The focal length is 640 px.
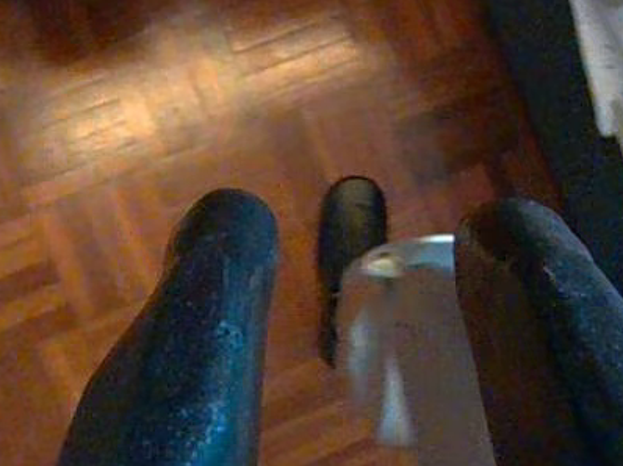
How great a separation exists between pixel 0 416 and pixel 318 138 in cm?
41.6

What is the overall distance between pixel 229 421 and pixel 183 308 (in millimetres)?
13

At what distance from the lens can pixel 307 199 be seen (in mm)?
624

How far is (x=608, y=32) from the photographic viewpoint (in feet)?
1.300

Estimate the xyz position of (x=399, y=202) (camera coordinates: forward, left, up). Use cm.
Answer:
(62.8, -8.7, 3.0)

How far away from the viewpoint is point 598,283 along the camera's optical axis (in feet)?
0.238

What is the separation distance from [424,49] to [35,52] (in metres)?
0.382

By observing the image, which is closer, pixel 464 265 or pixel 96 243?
pixel 464 265

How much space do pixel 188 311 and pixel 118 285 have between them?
0.590m

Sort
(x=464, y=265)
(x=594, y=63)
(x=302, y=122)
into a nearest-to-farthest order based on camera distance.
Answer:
(x=464, y=265), (x=594, y=63), (x=302, y=122)

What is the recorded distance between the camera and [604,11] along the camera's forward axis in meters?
0.391

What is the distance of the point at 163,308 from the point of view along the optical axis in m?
0.069

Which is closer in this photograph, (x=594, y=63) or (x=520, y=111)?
(x=594, y=63)

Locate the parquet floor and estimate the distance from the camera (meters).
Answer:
(54, 211), 0.625 meters

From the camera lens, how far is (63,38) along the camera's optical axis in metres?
0.609

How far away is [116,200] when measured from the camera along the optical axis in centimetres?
62.3

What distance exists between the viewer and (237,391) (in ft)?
0.209

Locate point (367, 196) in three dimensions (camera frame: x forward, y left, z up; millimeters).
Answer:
(618, -54, 36)
